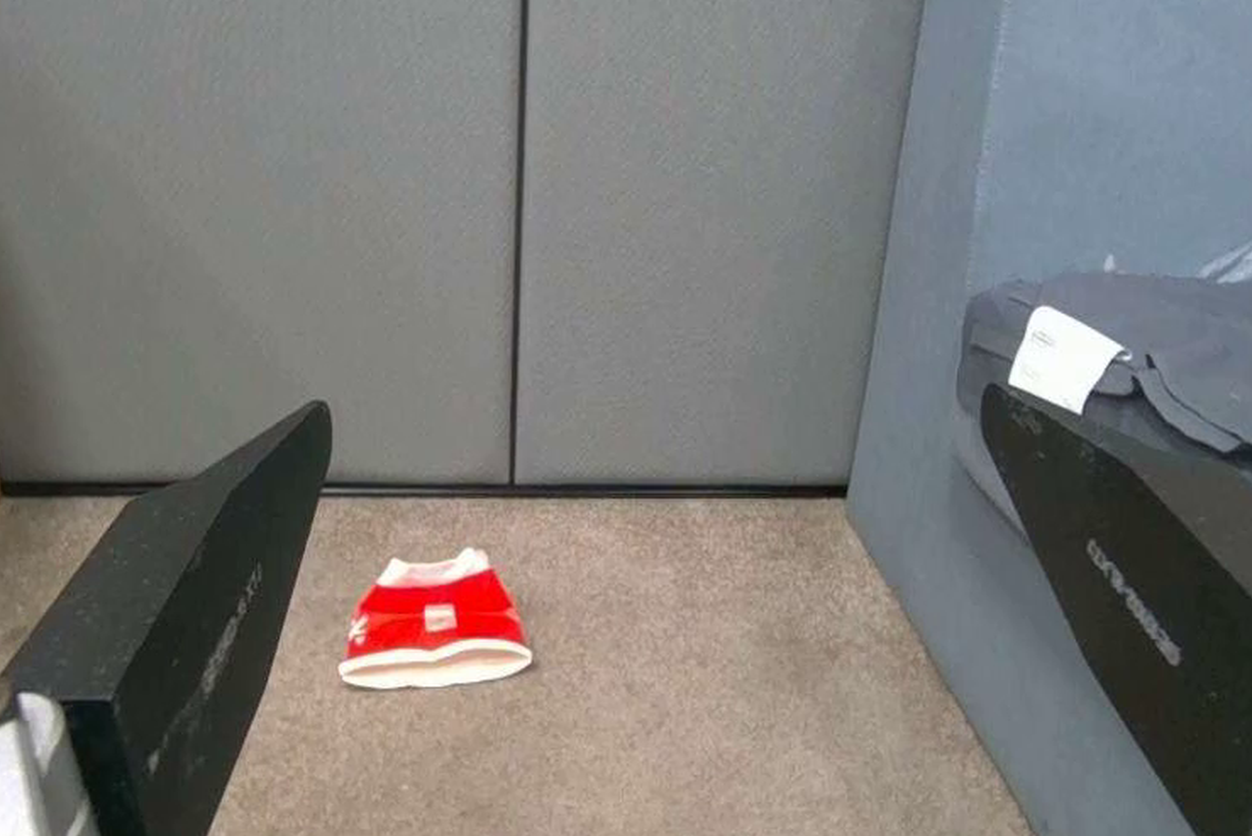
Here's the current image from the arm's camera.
In the real world, the longest dimension of the red-and-white wrapper is about 6 inches.
